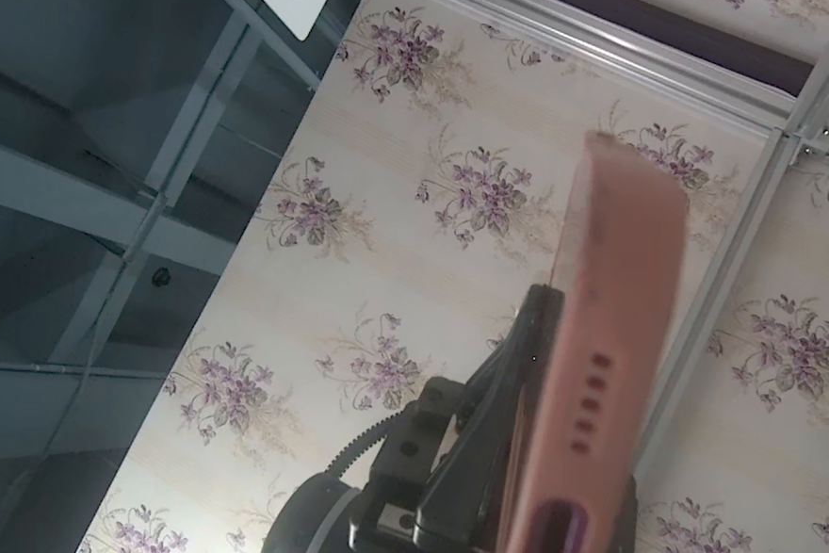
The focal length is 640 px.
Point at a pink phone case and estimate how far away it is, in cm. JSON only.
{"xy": [620, 254], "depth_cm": 6.2}
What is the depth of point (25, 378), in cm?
235.3
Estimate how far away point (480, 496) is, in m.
0.216
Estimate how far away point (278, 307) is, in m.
0.791
